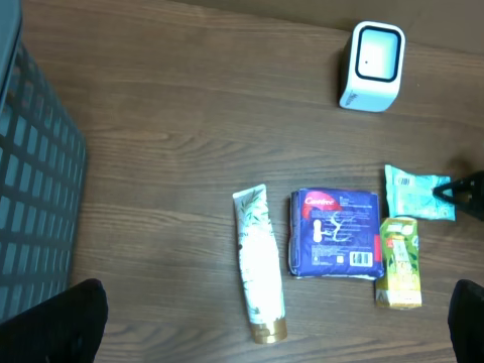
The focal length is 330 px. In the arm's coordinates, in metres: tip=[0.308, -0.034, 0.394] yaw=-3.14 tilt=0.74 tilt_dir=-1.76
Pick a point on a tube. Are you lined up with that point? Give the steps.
Tube: pixel (256, 240)
Spot straight below the gripper: (225, 277)
Gap right in the image ≈ 0.038 m
Gap up in the image ≈ 0.050 m
Image right, in the arm's axes = (cos(yaw), sin(yaw)) = (cos(-3.14), sin(-3.14)) = (-1.000, -0.002)
Image up, in the arm's axes = (-sin(yaw), cos(yaw)) = (0.002, -1.000)
Move = gap right * image right + gap up * image up = 0.038 * (-1.000, -0.002) + 0.050 * (0.002, -1.000) = (-0.038, -0.050) m
Target = tip + move = (0.308, -0.034) + (-0.038, -0.050) = (0.270, -0.084) m
Length of the move = sqrt((-0.038)^2 + (-0.050)^2) = 0.063 m
Lined up (within 0.02 m)? 0.063 >= 0.02, so no
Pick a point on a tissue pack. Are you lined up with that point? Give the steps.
Tissue pack: pixel (335, 240)
Spot straight below the gripper: (225, 277)
Gap right in the image ≈ 0.147 m
Gap up in the image ≈ 0.052 m
Image right, in the arm's axes = (cos(yaw), sin(yaw)) = (cos(-3.14), sin(-3.14)) = (-1.000, -0.002)
Image up, in the arm's axes = (-sin(yaw), cos(yaw)) = (0.002, -1.000)
Move = gap right * image right + gap up * image up = 0.147 * (-1.000, -0.002) + 0.052 * (0.002, -1.000) = (-0.147, -0.052) m
Target = tip + move = (0.308, -0.034) + (-0.147, -0.052) = (0.161, -0.086) m
Length of the move = sqrt((-0.147)^2 + (-0.052)^2) = 0.156 m
Lined up (within 0.02 m)? 0.156 >= 0.02, so no
